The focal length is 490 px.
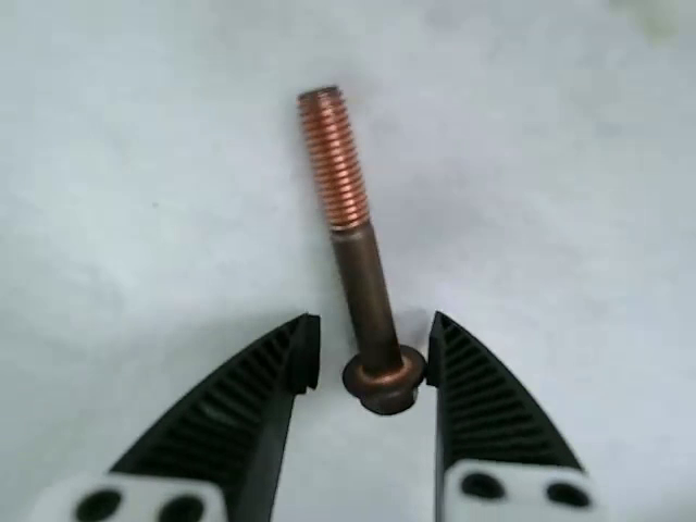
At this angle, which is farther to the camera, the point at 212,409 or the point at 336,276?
the point at 336,276

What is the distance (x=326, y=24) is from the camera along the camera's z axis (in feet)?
0.32

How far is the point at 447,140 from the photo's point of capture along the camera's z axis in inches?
4.35

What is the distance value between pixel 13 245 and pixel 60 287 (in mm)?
14

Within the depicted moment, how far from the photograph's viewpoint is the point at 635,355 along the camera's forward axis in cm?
14.0

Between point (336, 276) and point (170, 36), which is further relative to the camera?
point (336, 276)

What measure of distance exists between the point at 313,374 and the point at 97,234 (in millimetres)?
61

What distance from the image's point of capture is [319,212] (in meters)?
0.12

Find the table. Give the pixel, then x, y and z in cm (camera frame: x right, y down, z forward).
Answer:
(132, 163), at (-4.7, -2.1, 10.7)

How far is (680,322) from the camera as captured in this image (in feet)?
0.45

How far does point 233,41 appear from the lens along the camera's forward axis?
99mm

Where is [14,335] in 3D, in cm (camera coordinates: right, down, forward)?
(-8.4, 1.9, 12.3)

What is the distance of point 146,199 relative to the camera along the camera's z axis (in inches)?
4.37

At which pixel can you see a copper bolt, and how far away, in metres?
(353, 250), 0.112 metres

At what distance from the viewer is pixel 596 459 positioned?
0.514 feet

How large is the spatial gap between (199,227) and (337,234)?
1.28 inches

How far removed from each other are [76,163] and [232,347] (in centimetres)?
5.7

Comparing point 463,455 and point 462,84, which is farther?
point 462,84

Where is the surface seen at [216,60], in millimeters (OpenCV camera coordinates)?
(-27, -40, 100)
